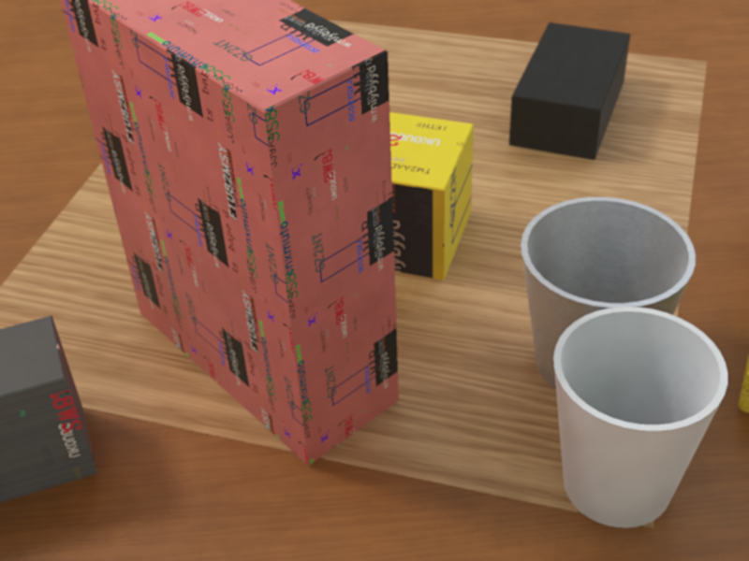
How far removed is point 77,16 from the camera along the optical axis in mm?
477

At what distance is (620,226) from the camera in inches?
21.90

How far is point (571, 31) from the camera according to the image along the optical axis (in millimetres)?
763

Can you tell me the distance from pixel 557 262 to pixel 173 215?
8.06 inches

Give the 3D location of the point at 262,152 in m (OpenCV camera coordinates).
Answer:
(-0.043, -0.049, 0.405)

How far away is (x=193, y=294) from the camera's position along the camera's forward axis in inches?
21.06

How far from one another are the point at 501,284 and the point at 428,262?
4.5 centimetres

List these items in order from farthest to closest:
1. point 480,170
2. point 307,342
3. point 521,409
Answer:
point 480,170 → point 521,409 → point 307,342

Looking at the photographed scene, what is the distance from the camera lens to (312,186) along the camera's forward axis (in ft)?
1.403

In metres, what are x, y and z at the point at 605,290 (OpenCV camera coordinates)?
(0.127, 0.005, 0.579)

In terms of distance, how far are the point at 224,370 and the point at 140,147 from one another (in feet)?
0.424

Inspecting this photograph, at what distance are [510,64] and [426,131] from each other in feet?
0.703

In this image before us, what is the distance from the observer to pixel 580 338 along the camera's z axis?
0.483 meters

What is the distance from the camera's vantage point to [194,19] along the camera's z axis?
0.443 meters

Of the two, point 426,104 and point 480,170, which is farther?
point 426,104

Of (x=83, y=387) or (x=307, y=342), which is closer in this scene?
(x=307, y=342)

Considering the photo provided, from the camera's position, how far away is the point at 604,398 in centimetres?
51.3
